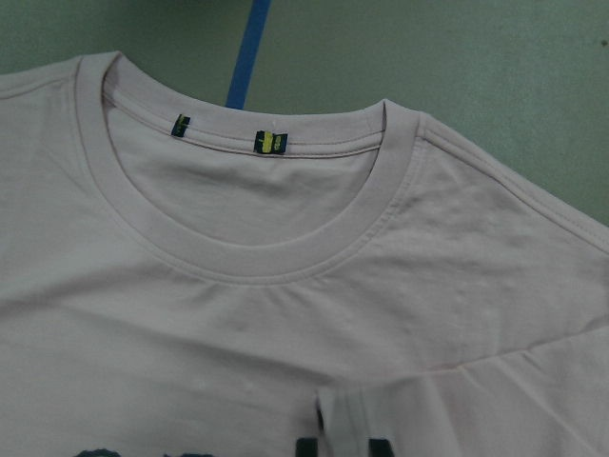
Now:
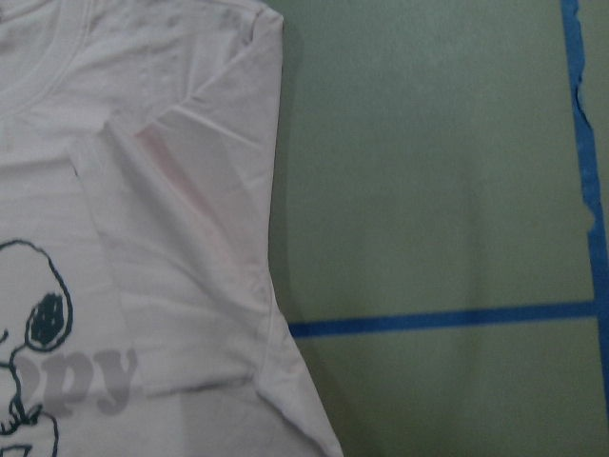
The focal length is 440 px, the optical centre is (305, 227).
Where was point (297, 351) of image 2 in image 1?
out of view
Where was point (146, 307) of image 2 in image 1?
out of view
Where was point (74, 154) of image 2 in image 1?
[334, 371]
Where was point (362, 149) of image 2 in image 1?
out of view
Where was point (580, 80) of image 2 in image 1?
out of view
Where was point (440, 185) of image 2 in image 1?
out of view
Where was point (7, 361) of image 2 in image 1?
out of view
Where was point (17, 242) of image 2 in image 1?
out of view
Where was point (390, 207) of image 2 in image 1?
out of view
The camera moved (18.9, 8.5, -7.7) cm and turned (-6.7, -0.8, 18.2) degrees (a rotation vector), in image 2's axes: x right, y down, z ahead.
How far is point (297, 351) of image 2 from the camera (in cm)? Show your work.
Same point in image 1: out of view, so can't triangulate
Depth ≈ 27.0 cm
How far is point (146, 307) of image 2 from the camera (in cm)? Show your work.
Same point in image 1: out of view, so can't triangulate
Depth ≈ 28.4 cm
